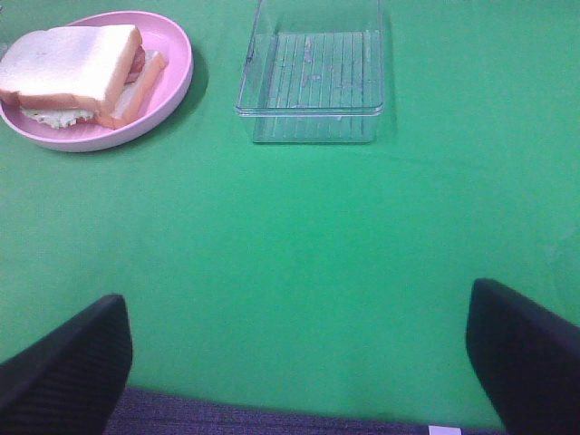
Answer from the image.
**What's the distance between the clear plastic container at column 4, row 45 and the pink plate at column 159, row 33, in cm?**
21.1 cm

